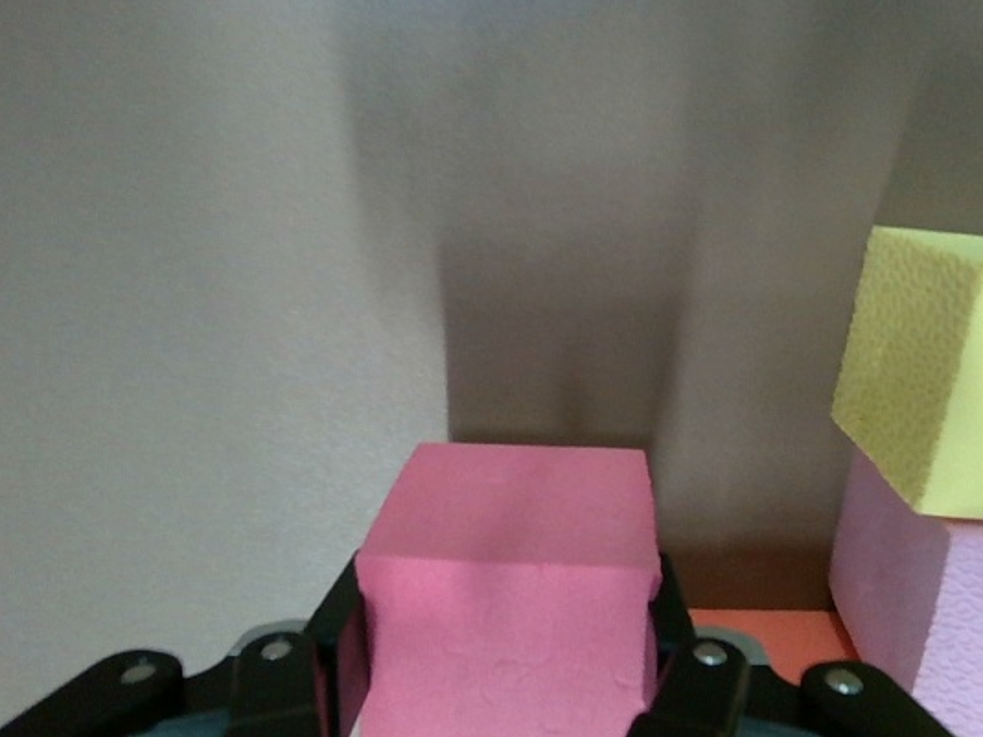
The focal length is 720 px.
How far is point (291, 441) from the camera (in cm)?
21.2
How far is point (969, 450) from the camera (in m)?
0.161
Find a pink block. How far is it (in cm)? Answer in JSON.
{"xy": [510, 566], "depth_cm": 13.4}
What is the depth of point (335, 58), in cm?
18.1
